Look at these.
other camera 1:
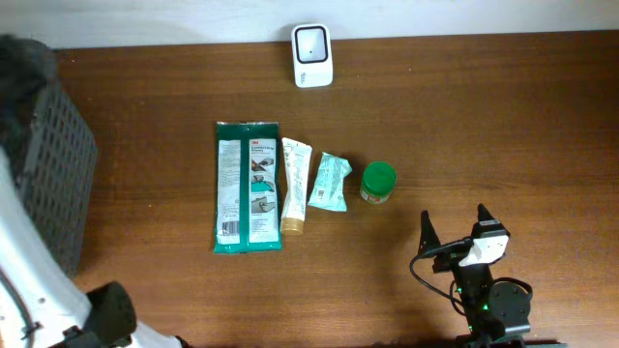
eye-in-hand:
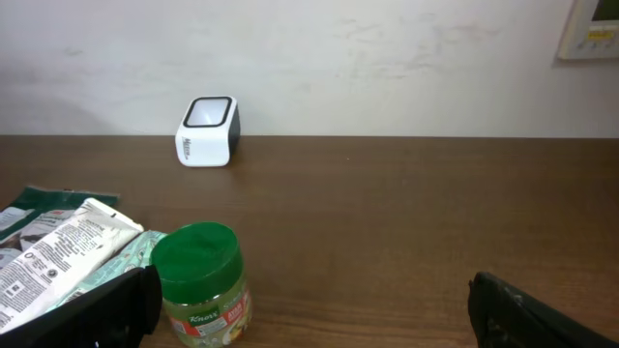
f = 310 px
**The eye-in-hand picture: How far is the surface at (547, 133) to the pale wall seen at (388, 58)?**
333 millimeters.

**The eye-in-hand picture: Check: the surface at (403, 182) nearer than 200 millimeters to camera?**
Nope.

